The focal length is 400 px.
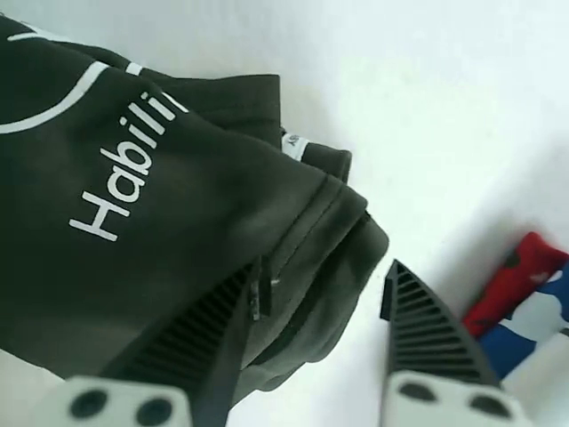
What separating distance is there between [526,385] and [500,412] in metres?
0.102

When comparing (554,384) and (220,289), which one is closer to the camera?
(220,289)

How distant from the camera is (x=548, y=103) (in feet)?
0.559

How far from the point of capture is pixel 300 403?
0.713ft

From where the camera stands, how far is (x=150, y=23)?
15.8cm

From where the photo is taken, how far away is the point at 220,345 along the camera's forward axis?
0.305 feet

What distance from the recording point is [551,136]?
17.5 cm

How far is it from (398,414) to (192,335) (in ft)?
0.161

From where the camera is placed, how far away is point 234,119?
0.159 metres

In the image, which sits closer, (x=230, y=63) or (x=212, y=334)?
(x=212, y=334)

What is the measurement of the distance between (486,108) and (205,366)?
0.500 ft

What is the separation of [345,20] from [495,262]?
13.0 cm

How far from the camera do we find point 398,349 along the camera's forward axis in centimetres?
8.9

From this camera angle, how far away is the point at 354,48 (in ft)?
0.531

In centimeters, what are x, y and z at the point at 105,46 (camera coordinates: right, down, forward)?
(-7.4, -6.6, 16.0)

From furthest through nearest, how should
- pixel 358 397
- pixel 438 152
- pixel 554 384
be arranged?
pixel 358 397
pixel 438 152
pixel 554 384

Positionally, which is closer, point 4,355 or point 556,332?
point 556,332

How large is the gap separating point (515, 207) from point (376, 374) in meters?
0.108

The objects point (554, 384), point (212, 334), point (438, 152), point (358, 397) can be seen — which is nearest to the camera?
point (212, 334)

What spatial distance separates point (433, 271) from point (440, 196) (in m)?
0.038

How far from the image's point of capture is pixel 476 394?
0.074m

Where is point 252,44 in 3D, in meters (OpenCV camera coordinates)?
(-0.016, -0.068, 0.161)

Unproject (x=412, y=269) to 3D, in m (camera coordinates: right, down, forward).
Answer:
(0.058, 0.027, 0.193)
